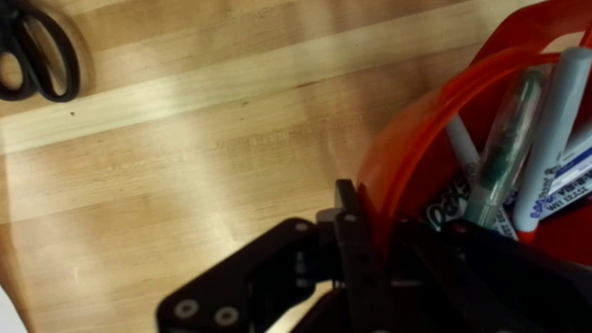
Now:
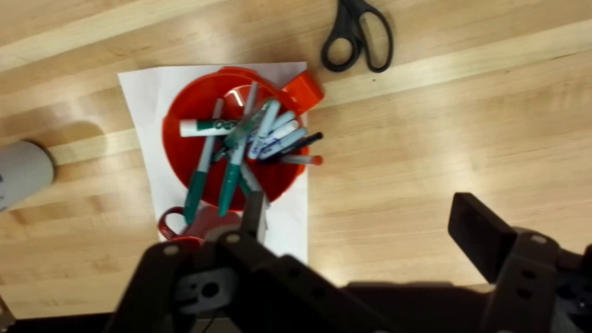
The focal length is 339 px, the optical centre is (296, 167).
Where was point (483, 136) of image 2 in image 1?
[234, 191]
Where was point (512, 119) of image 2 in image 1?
[266, 168]
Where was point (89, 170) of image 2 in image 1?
out of view
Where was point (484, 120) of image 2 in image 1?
[231, 170]
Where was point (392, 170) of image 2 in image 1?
[127, 241]
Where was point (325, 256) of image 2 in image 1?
out of view
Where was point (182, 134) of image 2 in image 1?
out of view
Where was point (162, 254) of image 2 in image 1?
on the gripper
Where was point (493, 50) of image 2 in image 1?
[220, 74]
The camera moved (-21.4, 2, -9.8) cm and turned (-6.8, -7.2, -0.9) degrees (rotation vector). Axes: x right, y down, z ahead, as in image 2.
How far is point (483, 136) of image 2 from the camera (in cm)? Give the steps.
Same point in image 1: (234, 191)
Lens distortion: small
Without the rotation = (234, 191) rotated by (6.8, 7.2, 0.9) degrees = (277, 150)
Shift in x = 277 - 483 = -206 px
Pixels from centre = 277 - 296 = -19 px
Depth = (focal length * move right - pixels from centre * move ahead) / shift = (339 * (-21.4) - (-19) * (-9.8)) / (-206) = (-7254.6 - 186.2) / (-206) = -7440.8 / (-206) = 36.1 cm
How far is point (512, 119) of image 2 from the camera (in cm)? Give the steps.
Same point in image 1: (266, 168)
Lens distortion: small
Without the rotation = (266, 168) rotated by (6.8, 7.2, 0.9) degrees = (309, 127)
Shift in x = 309 - 512 = -203 px
Pixels from centre = 309 - 296 = 13 px
Depth = (focal length * move right - pixels from centre * move ahead) / shift = (339 * (-21.4) - 13 * (-9.8)) / (-203) = (-7254.6 - (-127.4)) / (-203) = -7127.2 / (-203) = 35.1 cm
